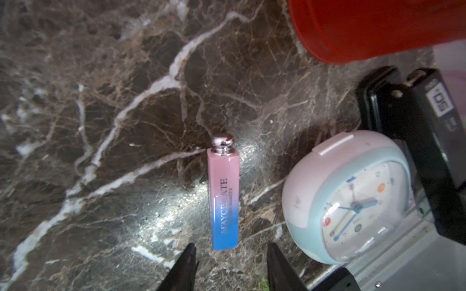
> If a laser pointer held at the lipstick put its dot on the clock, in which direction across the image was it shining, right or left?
Right
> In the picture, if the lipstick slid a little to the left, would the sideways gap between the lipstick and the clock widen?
Yes
